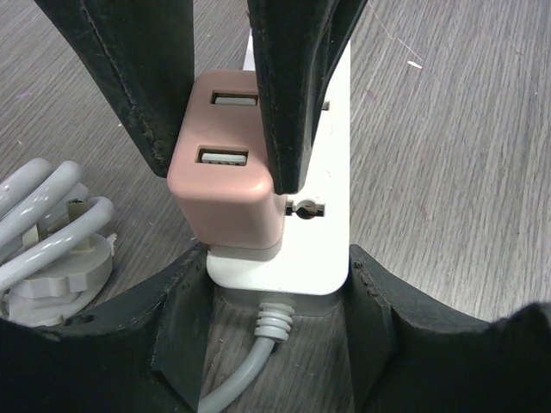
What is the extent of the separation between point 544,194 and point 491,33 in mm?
111

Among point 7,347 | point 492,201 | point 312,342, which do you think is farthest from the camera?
point 492,201

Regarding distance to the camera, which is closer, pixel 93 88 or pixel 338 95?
pixel 338 95

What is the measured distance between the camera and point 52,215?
127 millimetres

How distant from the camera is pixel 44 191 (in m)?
0.120

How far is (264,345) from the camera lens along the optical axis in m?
0.129

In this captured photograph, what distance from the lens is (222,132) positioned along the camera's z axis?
0.093 m

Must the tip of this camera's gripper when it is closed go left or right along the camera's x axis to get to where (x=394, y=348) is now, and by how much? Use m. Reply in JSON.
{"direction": "right", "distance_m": 0.024}

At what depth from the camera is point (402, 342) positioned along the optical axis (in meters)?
0.072

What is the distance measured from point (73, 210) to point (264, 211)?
0.080 m

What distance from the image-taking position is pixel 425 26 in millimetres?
224

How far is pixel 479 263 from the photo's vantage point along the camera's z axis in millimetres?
153

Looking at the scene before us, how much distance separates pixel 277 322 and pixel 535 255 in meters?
0.114

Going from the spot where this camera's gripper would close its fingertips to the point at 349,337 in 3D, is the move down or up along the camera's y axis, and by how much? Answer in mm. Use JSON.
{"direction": "down", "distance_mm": 26}

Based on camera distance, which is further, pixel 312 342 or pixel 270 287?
pixel 312 342

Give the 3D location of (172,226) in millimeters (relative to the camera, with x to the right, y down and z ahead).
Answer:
(-46, 9, 166)

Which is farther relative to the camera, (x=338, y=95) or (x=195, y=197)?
(x=338, y=95)

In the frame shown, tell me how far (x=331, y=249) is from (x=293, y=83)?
66 mm

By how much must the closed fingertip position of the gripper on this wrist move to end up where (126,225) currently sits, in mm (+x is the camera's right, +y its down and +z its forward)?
(-67, -10, 18)

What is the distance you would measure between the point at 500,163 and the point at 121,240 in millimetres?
179

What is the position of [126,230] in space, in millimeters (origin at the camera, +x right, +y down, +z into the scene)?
(-66, 11, 166)

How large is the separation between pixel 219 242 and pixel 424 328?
67 mm

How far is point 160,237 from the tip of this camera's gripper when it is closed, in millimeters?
53

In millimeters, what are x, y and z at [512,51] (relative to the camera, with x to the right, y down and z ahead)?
(137, -90, 211)

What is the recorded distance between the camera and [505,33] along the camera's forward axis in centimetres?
21.9

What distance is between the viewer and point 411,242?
15.8 cm

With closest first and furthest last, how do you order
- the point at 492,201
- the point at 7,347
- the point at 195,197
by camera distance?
1. the point at 7,347
2. the point at 195,197
3. the point at 492,201
